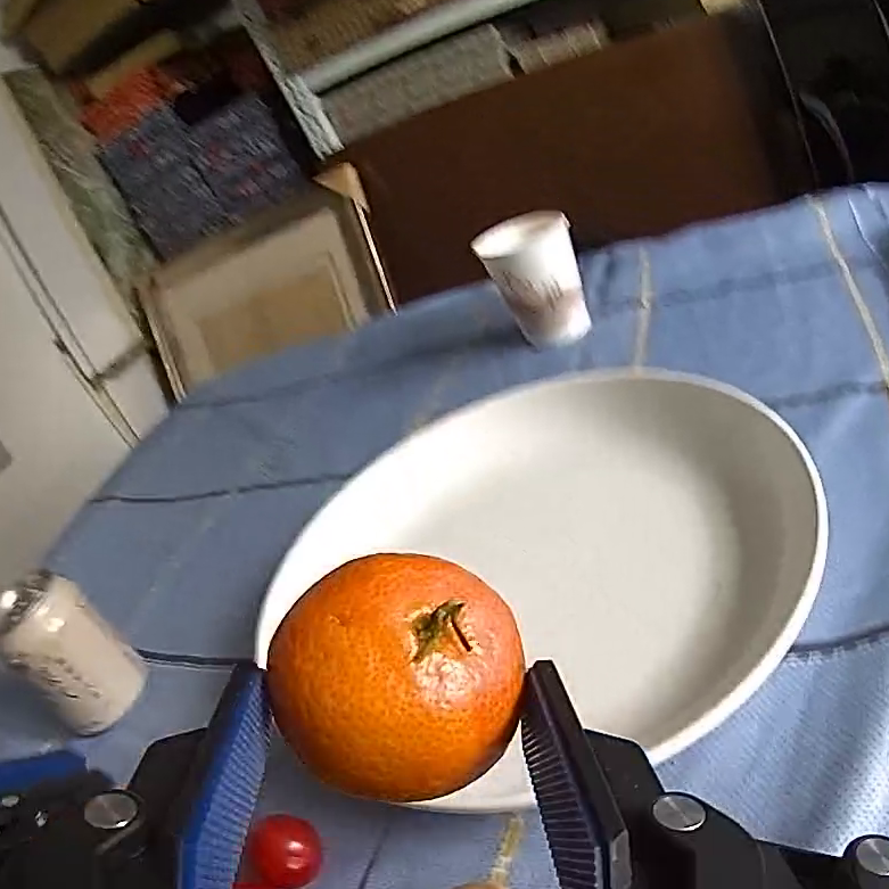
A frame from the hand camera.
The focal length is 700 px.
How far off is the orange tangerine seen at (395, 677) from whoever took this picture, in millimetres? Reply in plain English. The estimated depth of the orange tangerine seen at (395, 677) from the camera is 104 millimetres.
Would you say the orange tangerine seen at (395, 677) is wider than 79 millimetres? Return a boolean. False
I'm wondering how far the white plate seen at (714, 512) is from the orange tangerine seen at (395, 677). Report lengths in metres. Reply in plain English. Between the orange tangerine seen at (395, 677) and the white plate seen at (714, 512), the distance is 0.238 metres.
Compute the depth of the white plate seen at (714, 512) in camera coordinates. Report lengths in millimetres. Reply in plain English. The z-distance from the camera to the white plate seen at (714, 512) is 293 millimetres.
